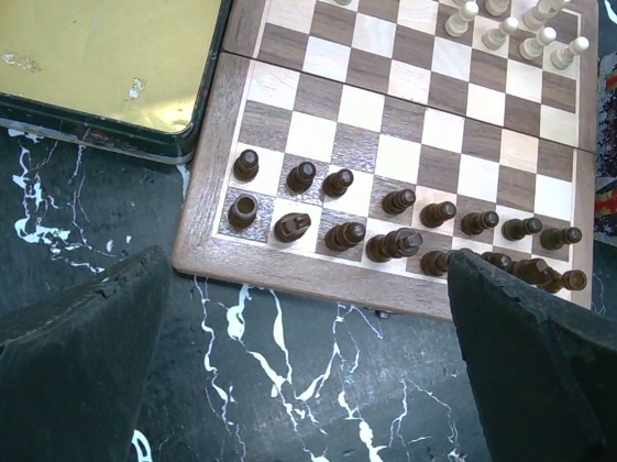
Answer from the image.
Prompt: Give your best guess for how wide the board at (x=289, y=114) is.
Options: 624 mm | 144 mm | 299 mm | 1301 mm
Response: 144 mm

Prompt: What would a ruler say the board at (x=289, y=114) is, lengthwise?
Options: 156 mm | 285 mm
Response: 285 mm

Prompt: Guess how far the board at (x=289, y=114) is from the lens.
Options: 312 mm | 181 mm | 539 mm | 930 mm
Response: 312 mm

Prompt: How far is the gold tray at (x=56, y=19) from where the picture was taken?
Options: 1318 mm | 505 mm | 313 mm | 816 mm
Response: 313 mm

